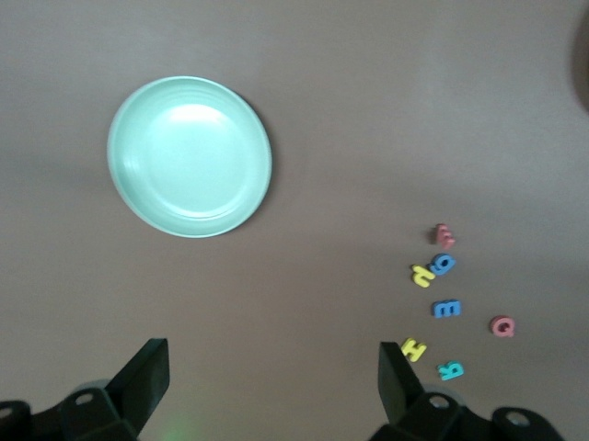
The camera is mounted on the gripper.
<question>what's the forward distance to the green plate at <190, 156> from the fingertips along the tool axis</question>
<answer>Around 0.307 m forward.</answer>
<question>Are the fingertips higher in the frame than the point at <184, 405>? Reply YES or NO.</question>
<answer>YES.</answer>
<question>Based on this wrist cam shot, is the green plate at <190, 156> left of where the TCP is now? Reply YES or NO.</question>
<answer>YES</answer>
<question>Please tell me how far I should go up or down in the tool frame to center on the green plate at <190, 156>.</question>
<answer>Go 0.123 m up.</answer>
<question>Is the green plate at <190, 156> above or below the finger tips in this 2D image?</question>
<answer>In the 2D image, the green plate at <190, 156> is above the finger tips.</answer>
